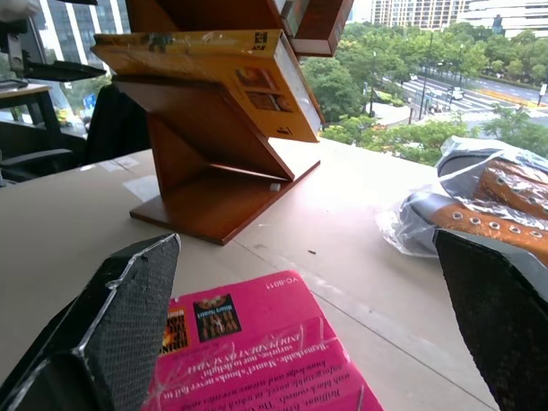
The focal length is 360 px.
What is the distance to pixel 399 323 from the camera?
0.966 feet

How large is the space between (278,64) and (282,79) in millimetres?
19

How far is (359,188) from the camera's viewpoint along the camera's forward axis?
1.786 feet

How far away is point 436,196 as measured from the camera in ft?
1.267

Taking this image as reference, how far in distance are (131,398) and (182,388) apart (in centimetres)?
15.4

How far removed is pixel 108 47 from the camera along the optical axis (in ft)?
1.182

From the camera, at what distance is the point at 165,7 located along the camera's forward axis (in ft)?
1.337

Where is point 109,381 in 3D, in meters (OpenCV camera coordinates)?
(-0.029, 0.031, 0.062)

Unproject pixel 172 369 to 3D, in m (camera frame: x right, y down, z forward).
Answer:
(-0.062, 0.100, 0.215)

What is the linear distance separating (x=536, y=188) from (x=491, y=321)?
0.348 meters

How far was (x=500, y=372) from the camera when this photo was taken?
72 mm

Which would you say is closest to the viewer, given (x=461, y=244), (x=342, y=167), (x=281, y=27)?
(x=461, y=244)

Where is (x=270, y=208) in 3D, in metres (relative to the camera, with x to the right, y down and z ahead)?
(-0.005, 0.004, 0.484)

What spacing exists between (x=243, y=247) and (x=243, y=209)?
0.270 ft

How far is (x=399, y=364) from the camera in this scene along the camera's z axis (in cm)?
25.7

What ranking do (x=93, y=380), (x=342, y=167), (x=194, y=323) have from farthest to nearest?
(x=342, y=167)
(x=194, y=323)
(x=93, y=380)

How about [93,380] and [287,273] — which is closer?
[93,380]

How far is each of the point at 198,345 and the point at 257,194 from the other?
0.304 meters

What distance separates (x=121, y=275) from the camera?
0.070 meters

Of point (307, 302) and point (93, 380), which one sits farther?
point (307, 302)

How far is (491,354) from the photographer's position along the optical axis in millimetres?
75

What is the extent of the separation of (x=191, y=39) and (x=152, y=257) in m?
0.283
